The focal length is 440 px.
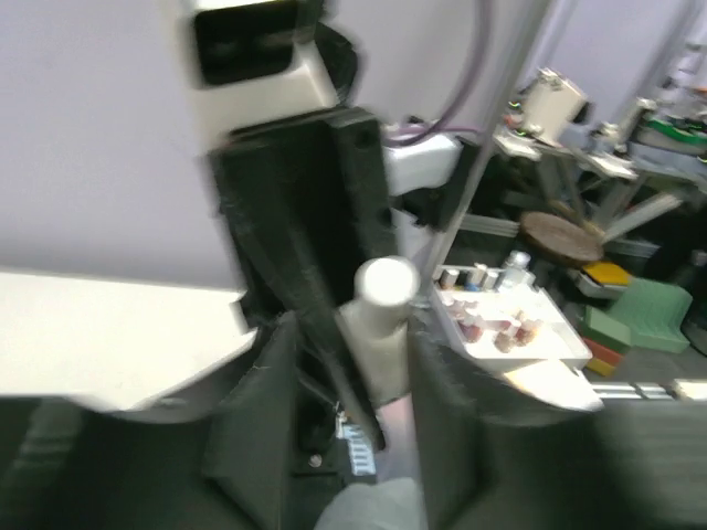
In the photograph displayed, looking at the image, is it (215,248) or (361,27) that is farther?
(215,248)

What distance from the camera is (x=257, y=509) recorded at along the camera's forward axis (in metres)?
0.10

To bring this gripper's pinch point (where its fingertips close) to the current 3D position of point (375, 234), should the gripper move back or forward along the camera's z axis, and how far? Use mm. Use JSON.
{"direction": "forward", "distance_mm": 27}

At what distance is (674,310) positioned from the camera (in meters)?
2.30

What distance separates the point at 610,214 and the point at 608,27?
0.95 meters

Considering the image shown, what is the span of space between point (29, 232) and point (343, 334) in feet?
2.66

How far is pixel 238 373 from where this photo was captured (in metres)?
0.09

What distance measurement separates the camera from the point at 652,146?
219.9cm

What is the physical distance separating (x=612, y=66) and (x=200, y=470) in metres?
2.85

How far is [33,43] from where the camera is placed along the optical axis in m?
0.58

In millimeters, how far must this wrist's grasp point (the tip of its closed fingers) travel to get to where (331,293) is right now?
26

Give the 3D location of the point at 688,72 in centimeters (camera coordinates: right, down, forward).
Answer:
(172.3, -102.9, 221.2)

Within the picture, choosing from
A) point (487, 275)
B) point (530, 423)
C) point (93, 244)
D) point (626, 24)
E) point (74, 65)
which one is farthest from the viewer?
point (626, 24)

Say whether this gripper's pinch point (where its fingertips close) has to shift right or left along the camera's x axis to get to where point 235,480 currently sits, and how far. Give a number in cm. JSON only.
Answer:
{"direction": "left", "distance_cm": 2.2}

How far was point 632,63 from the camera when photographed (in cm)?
229.1

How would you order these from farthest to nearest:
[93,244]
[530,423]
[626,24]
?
[626,24], [93,244], [530,423]

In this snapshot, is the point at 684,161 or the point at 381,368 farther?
the point at 684,161

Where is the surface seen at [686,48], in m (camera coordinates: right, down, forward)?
(1.702, -1.148, 2.202)

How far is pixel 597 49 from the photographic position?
7.300ft

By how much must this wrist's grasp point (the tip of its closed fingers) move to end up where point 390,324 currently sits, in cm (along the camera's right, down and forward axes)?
(1.5, 0.2, 1.0)

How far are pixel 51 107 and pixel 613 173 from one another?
219.0cm

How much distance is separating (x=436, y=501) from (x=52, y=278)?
0.78 m

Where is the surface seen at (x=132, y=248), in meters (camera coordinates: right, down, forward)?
(-0.408, -0.042, 0.791)

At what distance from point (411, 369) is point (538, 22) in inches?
24.00

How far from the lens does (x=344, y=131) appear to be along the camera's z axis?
165 mm

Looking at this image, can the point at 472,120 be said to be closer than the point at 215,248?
Yes

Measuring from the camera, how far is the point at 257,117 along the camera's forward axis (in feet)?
0.56
